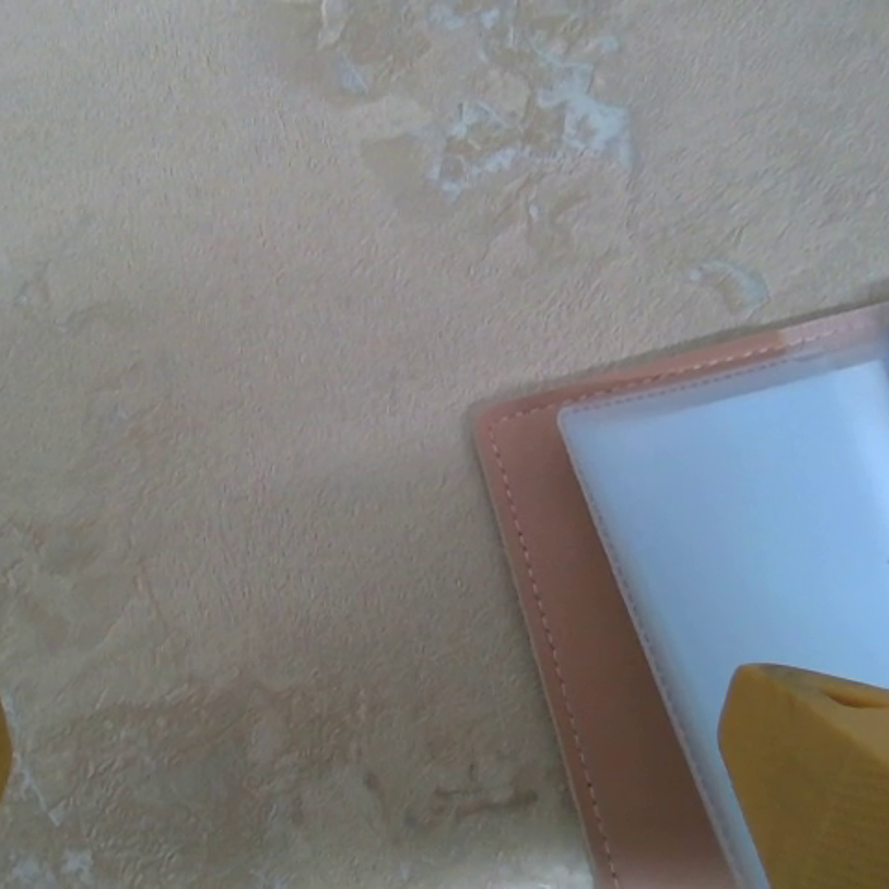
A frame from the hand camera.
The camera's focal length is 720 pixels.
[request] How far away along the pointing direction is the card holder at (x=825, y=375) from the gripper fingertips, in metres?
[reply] 0.052 metres.
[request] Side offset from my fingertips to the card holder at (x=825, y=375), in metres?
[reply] It's 0.084 metres right.
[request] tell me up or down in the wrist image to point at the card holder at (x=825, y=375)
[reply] Go up.
